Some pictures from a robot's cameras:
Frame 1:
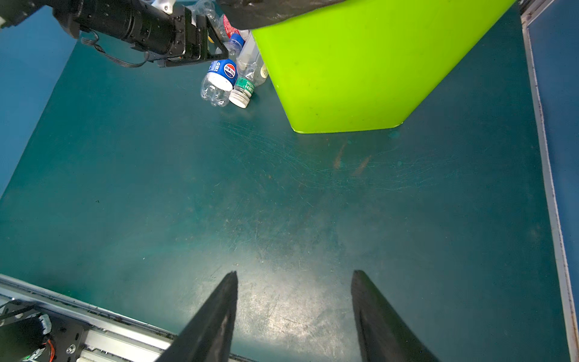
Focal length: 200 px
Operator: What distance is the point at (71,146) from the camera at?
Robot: Roughly 19.8 in.
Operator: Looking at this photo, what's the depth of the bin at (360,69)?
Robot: Roughly 9.4 in.
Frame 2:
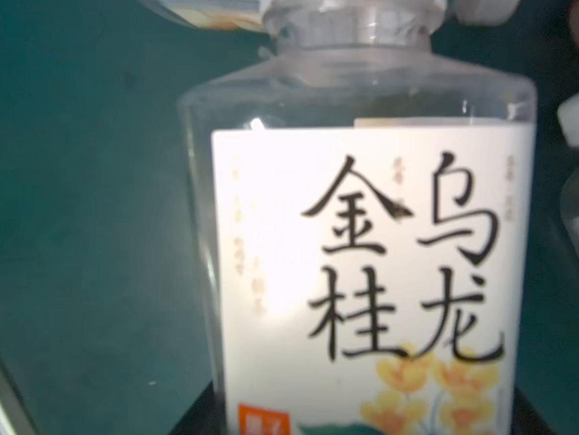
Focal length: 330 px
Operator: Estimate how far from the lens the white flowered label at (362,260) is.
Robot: Roughly 2.3 in.
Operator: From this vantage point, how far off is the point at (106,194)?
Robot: Roughly 9.0 in.
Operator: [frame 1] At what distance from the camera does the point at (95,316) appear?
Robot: Roughly 15.4 in.
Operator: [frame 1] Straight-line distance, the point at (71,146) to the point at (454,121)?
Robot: Roughly 34.1 in.
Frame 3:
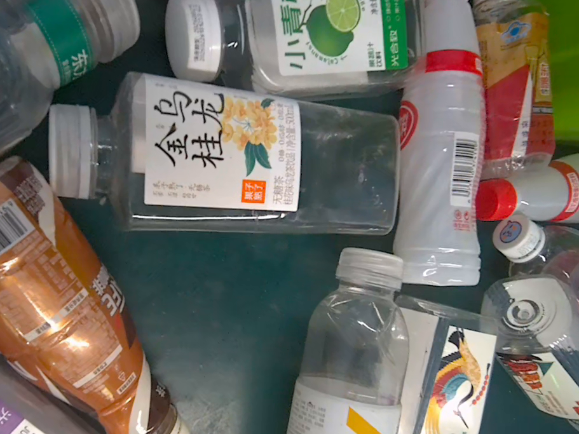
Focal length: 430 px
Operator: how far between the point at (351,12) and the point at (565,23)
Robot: Roughly 6.9 in.
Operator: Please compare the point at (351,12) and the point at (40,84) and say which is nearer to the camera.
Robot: The point at (40,84).
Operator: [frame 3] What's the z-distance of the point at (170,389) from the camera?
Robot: Roughly 9.7 in.
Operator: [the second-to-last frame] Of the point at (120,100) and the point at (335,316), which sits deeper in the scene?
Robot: The point at (120,100).
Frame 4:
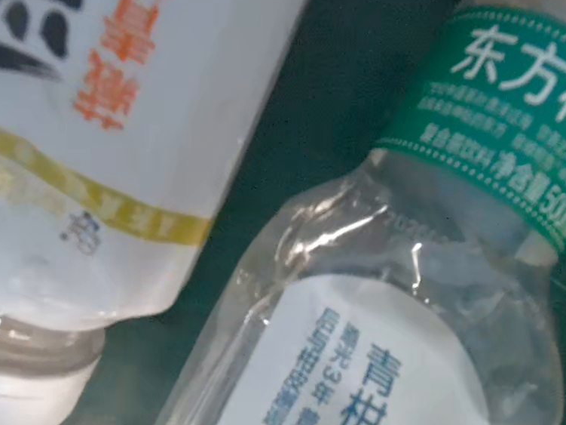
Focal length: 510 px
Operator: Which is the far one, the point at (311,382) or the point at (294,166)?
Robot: The point at (294,166).
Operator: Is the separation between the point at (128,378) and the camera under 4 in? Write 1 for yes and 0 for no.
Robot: 0
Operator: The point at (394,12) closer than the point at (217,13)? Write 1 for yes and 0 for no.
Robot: 0
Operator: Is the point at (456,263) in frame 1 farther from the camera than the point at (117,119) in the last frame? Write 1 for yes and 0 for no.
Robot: 1
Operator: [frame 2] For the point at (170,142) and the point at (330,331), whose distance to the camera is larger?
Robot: The point at (170,142).
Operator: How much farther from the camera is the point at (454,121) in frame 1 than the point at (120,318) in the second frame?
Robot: 5.6 in.
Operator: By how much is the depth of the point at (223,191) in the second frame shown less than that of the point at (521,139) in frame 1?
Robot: 11.6 in.
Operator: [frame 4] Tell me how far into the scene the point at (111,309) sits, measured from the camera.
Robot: Roughly 3.3 in.
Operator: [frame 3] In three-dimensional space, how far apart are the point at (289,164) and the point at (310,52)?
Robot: Roughly 2.4 in.
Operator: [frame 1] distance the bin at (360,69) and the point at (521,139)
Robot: Roughly 13.9 in.
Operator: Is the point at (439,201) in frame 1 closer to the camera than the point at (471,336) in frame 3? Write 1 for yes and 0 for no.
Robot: 0
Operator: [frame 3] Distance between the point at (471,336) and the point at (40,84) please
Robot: Roughly 10.7 in.
